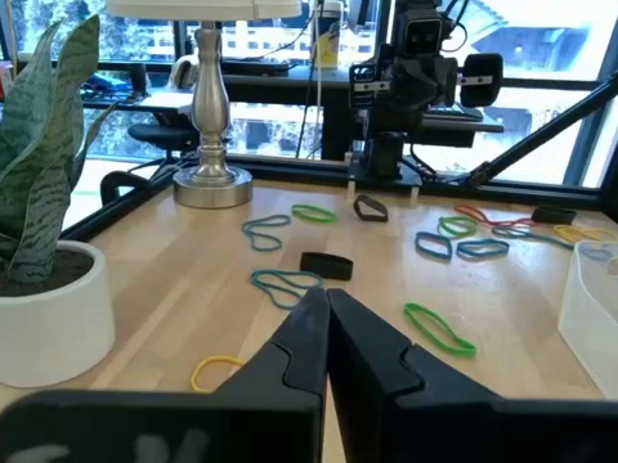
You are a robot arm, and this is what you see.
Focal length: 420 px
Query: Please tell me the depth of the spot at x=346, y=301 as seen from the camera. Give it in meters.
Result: 0.098
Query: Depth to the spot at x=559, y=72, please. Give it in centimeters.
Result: 301.4
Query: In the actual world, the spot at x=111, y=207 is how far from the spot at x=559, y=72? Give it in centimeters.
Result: 333.7
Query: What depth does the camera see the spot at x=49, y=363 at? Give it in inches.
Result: 10.9
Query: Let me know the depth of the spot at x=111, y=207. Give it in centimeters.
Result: 55.9
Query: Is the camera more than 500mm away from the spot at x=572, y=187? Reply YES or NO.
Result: YES
